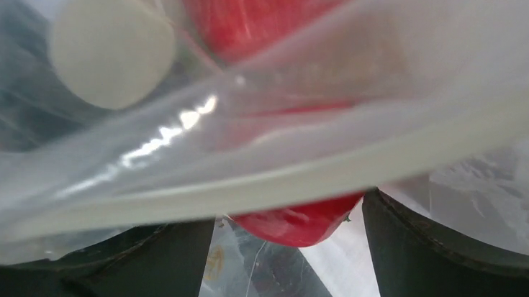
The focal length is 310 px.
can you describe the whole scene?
a sheet of cloudy, see-through plastic with a pale rim or edge stretches across the view, catching a bright glare. behind and below it there's something shiny and red, with two dark gripper fingers on either side near the bottom. the surroundings are whitish and grey, and most of it is out of focus.
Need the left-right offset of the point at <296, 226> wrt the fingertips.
0.003 m to the right
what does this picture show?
it's a blurry close-up of something red seen behind translucent plastic, with dark gripper fingers at the bottom edge.
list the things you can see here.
translucent plastic with a pale edge, something red, a pale round patch and two dark gripper fingers.
